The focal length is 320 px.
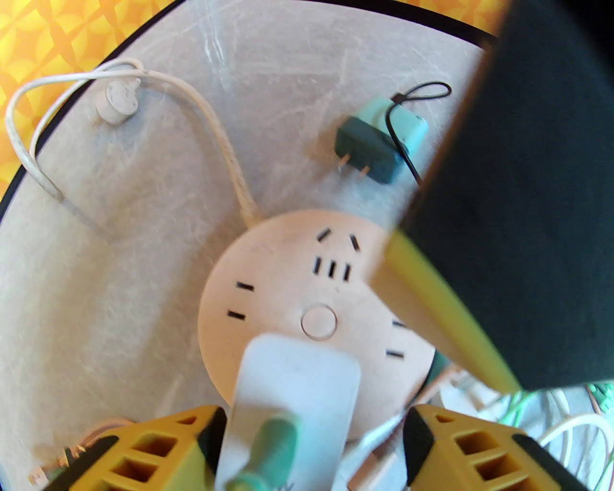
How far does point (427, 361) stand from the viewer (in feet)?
0.414

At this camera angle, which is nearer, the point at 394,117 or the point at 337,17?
the point at 394,117

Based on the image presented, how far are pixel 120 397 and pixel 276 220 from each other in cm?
13.0

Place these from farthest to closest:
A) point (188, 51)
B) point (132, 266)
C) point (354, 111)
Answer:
point (188, 51) → point (354, 111) → point (132, 266)

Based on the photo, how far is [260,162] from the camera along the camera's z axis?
19.1cm

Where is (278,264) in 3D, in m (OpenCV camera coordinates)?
(-0.013, 0.003, 0.140)

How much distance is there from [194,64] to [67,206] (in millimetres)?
161

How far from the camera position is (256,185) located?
7.29 inches

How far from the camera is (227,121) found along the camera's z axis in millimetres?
205

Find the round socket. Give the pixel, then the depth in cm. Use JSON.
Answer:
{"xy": [288, 298], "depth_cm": 13.4}

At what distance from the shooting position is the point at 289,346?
81mm

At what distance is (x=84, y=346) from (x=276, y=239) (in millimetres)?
134

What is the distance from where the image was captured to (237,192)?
184 mm

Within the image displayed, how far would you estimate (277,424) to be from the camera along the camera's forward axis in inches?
2.82

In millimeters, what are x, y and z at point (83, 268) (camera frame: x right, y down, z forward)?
(-143, 7, 167)

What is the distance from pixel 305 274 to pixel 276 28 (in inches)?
10.23

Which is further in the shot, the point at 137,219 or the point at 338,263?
the point at 137,219

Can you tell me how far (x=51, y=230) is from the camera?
0.176 metres
